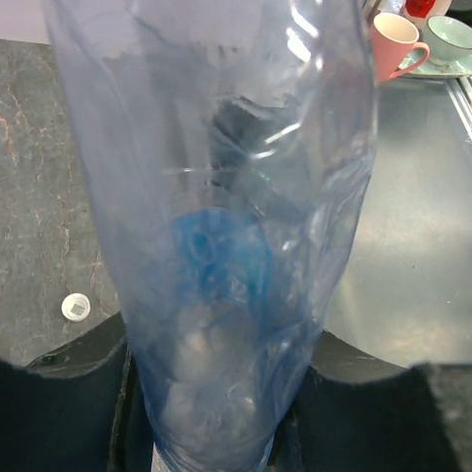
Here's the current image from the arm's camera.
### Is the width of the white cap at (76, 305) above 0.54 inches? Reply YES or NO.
YES

